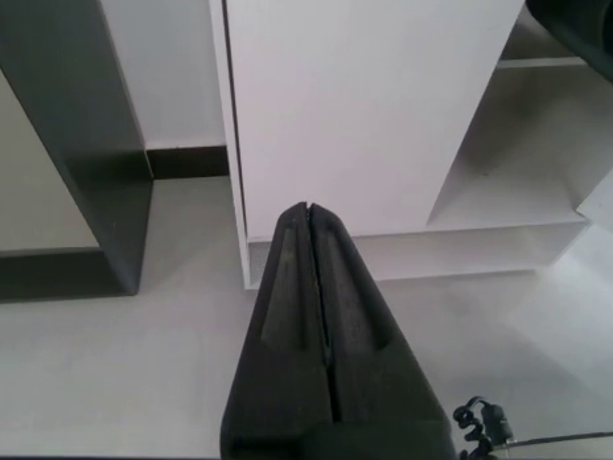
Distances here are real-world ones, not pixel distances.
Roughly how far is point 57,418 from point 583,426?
656 millimetres

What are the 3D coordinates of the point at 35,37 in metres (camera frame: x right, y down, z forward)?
(-0.238, -0.169, 0.361)

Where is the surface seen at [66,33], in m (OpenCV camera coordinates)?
(-0.246, -0.201, 0.426)

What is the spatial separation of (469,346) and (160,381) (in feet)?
1.373

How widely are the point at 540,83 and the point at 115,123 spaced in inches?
23.76

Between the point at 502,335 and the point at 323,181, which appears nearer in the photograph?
the point at 323,181

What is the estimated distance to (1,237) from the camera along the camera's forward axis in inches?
18.52

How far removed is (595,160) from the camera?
0.549m

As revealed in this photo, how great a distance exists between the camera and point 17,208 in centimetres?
43.8

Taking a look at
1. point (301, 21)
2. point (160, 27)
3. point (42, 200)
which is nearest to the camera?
point (301, 21)

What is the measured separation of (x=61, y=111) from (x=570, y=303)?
70.8cm

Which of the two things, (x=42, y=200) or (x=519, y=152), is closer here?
(x=42, y=200)

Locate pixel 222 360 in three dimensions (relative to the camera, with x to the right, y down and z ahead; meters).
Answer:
(-0.112, 0.172, 0.562)

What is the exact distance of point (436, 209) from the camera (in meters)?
0.574

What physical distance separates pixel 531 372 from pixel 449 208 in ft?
0.814

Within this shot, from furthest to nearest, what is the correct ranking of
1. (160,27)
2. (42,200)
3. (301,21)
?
(160,27), (42,200), (301,21)

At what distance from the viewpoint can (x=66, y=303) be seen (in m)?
0.592

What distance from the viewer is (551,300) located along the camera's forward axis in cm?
65.7

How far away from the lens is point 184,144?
27.56 inches

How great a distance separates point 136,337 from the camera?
572 millimetres

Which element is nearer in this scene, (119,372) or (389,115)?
(389,115)

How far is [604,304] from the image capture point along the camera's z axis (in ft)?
2.161

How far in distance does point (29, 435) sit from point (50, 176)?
1.060 feet
